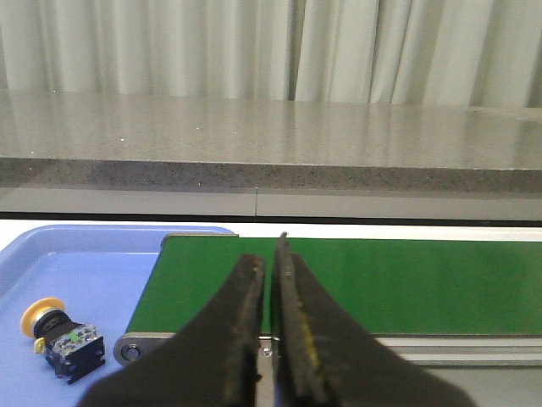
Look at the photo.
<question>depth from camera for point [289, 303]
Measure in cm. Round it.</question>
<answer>9 centimetres</answer>
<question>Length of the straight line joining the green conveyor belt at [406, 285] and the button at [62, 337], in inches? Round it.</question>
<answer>12 inches</answer>
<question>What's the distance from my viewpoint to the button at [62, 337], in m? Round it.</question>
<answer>0.34 metres</answer>
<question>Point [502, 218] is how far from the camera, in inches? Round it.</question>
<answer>26 inches</answer>
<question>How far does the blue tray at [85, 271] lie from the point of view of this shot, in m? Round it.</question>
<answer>0.49 metres</answer>
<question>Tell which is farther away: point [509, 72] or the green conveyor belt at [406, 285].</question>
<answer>point [509, 72]</answer>
